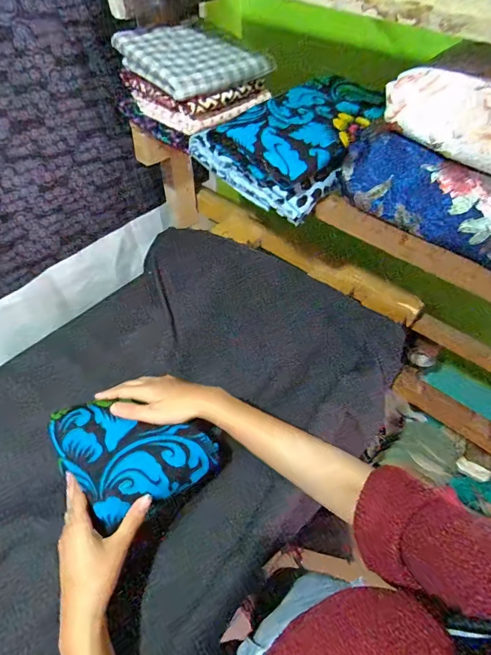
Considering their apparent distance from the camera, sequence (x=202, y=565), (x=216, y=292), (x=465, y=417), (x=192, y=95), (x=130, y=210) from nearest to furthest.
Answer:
1. (x=202, y=565)
2. (x=192, y=95)
3. (x=465, y=417)
4. (x=216, y=292)
5. (x=130, y=210)

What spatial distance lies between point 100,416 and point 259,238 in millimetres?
491

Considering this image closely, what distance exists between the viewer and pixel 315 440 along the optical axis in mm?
426

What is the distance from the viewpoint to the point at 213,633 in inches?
16.69

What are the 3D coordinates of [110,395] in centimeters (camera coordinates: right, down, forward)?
(-17.7, 8.8, 49.1)

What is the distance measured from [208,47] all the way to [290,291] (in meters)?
0.400

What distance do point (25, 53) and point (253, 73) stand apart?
33.7 cm

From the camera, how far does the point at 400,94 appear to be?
39.9 cm

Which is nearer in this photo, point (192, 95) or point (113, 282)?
point (192, 95)

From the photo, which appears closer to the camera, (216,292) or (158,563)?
(158,563)

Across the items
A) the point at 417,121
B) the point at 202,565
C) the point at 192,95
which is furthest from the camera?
the point at 192,95

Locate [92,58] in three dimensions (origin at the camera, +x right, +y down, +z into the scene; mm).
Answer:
(-254, -445, 621)

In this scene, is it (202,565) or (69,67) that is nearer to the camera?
(202,565)

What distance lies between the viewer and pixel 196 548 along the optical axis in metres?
0.464

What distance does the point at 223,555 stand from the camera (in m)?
0.467

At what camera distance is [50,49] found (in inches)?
22.59

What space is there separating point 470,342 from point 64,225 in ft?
2.573

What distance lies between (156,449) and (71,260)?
550 mm

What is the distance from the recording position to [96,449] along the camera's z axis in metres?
0.434

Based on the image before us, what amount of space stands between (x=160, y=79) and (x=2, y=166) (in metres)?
0.297

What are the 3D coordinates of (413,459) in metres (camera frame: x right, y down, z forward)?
(0.317, 0.249, 0.707)

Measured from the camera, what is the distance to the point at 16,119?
58.7 centimetres

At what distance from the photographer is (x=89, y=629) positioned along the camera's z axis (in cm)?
33.7
